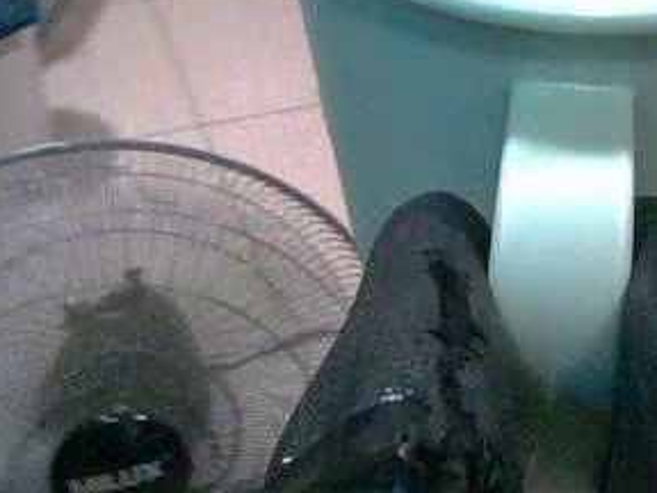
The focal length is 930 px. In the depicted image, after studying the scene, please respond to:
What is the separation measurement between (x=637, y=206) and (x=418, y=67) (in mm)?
25

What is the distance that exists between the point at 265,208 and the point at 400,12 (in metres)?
0.58

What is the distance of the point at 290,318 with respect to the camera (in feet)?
2.26

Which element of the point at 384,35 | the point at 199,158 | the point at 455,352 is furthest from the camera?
the point at 199,158

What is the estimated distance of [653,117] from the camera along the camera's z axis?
8.4 centimetres

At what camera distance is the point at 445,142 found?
0.10 metres

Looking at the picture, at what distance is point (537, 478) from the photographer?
0.09 metres

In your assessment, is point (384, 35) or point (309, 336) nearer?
point (384, 35)

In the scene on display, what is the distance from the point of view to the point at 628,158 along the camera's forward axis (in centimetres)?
7.8

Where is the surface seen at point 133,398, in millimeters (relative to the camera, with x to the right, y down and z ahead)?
(-132, 104, 691)

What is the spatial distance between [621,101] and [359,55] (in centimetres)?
3.0

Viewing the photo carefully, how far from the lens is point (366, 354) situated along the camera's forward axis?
0.230ft

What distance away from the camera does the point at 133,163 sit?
64.5 centimetres

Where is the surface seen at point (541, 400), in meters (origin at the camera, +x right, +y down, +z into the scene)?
(0.019, 0.014, 0.082)

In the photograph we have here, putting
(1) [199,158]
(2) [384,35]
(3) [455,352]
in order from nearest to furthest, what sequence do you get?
(3) [455,352] < (2) [384,35] < (1) [199,158]

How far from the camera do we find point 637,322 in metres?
0.07

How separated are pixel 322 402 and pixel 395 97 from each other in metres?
0.04

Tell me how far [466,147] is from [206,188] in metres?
0.57

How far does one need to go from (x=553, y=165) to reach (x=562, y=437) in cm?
2.5

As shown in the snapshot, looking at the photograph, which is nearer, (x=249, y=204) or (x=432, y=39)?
(x=432, y=39)

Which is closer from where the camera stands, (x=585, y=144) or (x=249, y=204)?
(x=585, y=144)

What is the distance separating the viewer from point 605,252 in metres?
0.08

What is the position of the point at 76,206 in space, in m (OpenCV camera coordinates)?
(-0.165, -0.028, 0.655)
